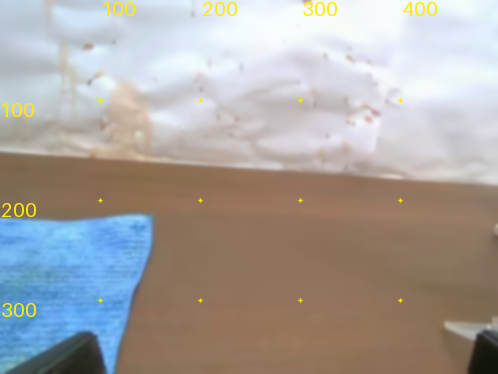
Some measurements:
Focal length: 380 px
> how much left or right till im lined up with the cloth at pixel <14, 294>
0.230 m to the left
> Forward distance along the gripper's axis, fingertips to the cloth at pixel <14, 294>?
0.167 m
